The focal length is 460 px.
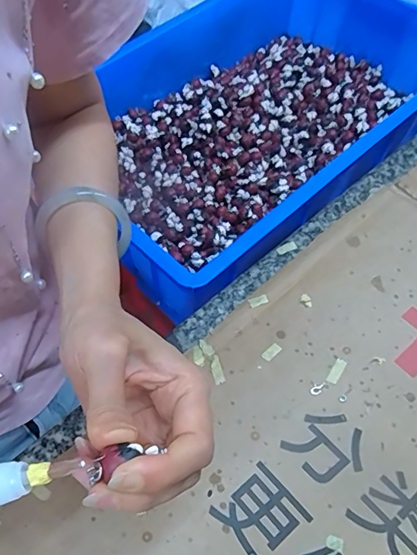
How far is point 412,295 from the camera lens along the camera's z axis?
38.6 cm

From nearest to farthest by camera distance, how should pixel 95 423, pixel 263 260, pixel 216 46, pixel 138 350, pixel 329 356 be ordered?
pixel 95 423 < pixel 138 350 < pixel 329 356 < pixel 263 260 < pixel 216 46

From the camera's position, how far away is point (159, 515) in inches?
11.06

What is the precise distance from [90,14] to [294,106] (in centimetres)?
62.5

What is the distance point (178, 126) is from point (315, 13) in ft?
1.343

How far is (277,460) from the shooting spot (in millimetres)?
306

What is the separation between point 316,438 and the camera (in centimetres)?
31.6

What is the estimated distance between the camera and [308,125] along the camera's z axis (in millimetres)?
845

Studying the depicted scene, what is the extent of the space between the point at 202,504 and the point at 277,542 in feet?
0.173

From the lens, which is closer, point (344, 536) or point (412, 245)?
point (344, 536)

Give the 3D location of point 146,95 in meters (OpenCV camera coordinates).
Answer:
(-0.115, -0.321, 0.864)

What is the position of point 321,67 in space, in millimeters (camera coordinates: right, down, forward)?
(202, -377, 908)

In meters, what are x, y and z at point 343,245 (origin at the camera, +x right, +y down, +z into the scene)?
(0.117, -0.025, 0.414)

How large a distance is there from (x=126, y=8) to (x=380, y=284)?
27.4cm

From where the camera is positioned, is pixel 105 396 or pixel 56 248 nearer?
pixel 105 396

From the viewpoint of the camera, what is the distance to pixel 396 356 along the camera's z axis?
35.6cm

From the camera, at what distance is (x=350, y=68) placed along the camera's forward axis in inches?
36.58

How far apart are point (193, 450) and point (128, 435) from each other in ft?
0.093

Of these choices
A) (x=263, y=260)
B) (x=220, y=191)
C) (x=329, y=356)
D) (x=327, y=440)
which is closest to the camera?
(x=327, y=440)

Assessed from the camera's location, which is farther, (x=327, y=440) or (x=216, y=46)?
(x=216, y=46)

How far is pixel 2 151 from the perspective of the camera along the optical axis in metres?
0.231

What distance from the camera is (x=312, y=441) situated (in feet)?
1.035

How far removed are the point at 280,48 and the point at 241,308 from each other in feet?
2.525
